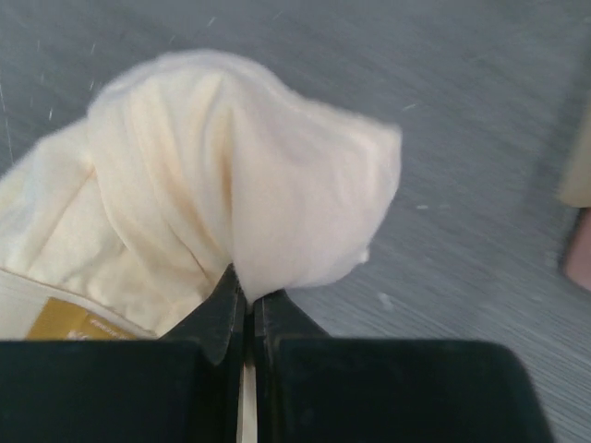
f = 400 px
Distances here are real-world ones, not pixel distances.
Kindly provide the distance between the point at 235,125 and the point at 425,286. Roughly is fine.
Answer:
approx. 0.13 metres
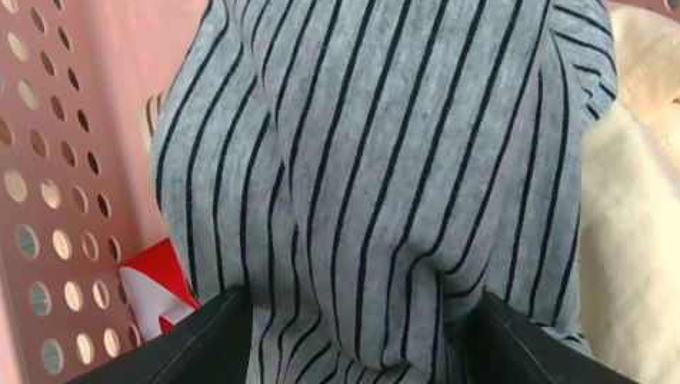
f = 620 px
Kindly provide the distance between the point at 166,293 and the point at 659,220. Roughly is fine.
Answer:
approx. 0.14 metres
